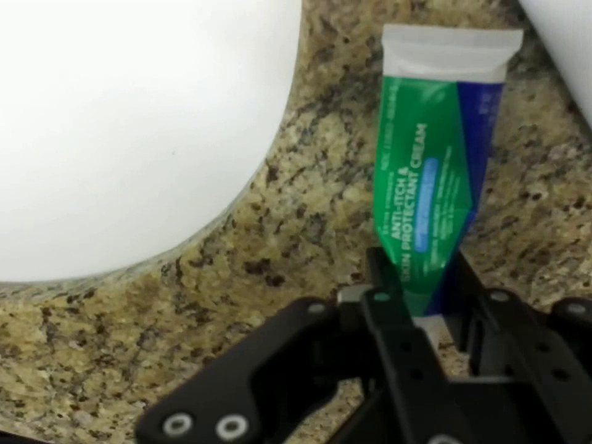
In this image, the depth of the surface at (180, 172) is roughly 20 centimetres.
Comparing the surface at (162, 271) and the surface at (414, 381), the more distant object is the surface at (162, 271).
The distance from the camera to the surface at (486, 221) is 19 centimetres.
